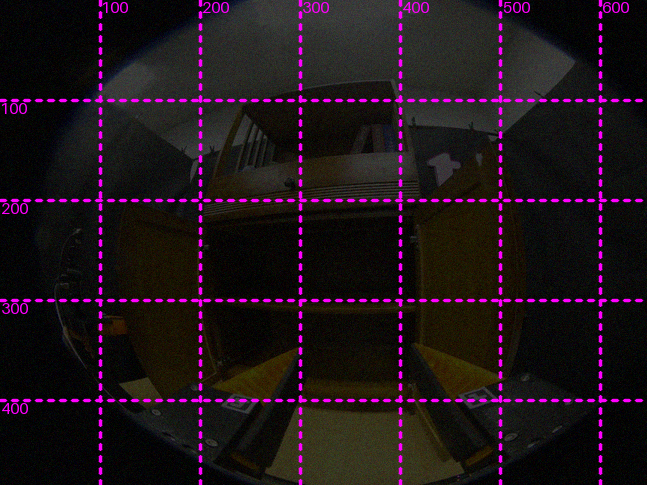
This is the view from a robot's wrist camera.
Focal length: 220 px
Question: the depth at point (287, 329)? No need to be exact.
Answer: 91cm.

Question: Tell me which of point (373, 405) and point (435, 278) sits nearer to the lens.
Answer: Point (435, 278).

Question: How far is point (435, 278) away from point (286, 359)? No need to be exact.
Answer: 30cm.

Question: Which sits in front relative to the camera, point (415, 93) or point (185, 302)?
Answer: Point (185, 302).

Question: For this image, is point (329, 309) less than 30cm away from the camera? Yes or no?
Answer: No.

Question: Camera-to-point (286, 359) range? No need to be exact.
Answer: 12cm.

